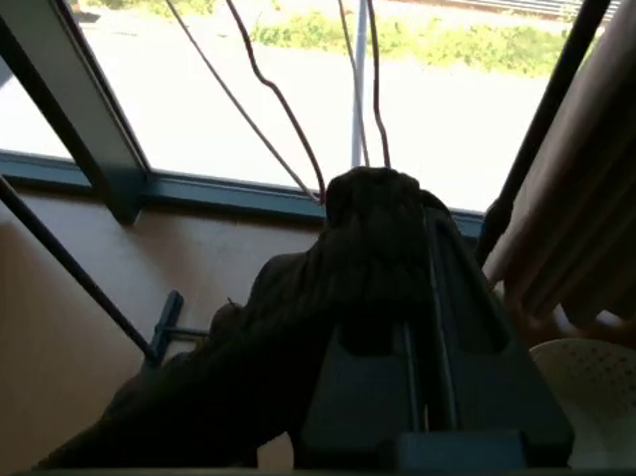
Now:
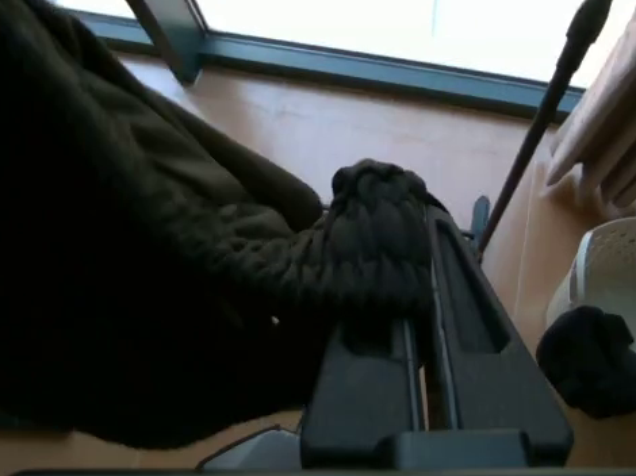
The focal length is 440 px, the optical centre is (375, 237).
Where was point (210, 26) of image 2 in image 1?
[152, 167]
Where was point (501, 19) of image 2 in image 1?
[421, 163]
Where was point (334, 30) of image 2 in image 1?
[273, 171]
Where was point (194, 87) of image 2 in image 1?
[134, 225]
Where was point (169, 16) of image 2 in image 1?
[109, 158]
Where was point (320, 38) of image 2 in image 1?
[259, 178]
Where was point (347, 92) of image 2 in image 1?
[286, 226]
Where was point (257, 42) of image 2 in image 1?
[199, 182]
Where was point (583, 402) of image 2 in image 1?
out of view
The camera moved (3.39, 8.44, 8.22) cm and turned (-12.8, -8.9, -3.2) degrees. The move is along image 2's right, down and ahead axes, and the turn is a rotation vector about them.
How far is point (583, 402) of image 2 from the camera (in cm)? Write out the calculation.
In image 1: out of view, so can't triangulate
Depth by eye: about 80.8 cm
